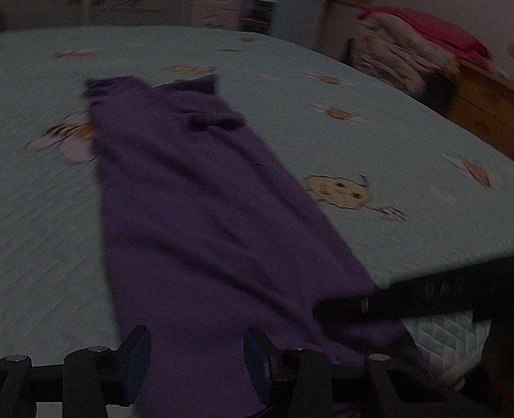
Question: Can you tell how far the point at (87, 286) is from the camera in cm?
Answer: 24 centimetres

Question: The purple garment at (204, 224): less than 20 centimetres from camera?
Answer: no

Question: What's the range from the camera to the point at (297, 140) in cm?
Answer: 58 centimetres

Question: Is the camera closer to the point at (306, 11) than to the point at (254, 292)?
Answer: no

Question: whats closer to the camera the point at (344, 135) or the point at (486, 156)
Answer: the point at (344, 135)

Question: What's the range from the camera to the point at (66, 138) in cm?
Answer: 44 centimetres

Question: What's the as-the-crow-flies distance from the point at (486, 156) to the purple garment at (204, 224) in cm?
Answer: 87 centimetres

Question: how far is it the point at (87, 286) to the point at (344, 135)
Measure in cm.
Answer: 54 centimetres

